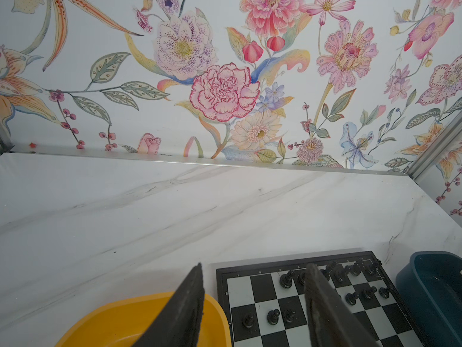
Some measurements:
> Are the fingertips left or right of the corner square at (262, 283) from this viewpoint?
left
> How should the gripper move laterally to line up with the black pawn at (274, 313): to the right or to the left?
right
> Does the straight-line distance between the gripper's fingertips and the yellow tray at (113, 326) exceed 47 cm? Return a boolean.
false
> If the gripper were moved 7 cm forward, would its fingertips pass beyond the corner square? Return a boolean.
false
